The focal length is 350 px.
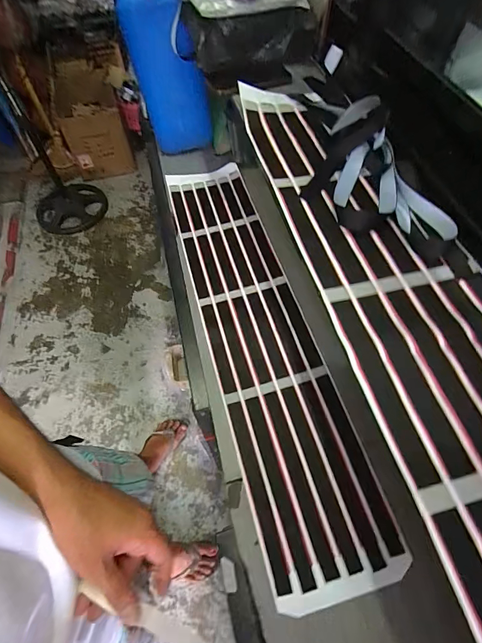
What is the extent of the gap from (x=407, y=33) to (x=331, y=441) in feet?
2.764

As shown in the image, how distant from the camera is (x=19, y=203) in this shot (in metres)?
2.138

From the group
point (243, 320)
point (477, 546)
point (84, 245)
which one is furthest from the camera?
point (84, 245)

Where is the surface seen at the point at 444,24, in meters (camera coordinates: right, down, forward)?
(0.410, -0.597, 0.698)

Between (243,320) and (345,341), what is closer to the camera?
(345,341)

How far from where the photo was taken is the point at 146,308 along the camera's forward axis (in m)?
1.749

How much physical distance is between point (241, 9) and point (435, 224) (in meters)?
0.572

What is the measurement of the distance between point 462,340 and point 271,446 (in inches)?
14.32

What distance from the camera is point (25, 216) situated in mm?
2068

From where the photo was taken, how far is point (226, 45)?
716mm

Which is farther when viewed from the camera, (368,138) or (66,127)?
(66,127)

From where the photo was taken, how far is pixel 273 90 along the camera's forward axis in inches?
27.16

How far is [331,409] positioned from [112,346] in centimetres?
125.5

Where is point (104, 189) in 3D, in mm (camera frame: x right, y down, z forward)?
(-866, -835, 2197)

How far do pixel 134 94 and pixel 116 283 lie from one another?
1305mm

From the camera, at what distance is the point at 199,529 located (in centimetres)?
124.0

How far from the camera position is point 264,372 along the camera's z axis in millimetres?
688

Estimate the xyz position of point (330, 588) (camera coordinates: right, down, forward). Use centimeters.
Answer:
(12.9, 38.5, 50.1)

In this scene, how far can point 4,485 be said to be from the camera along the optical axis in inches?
11.97

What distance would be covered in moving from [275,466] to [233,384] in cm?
16.6

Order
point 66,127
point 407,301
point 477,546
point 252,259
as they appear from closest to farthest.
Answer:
point 477,546 < point 407,301 < point 252,259 < point 66,127

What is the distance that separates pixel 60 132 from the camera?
7.252 ft

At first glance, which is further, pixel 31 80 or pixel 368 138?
pixel 31 80
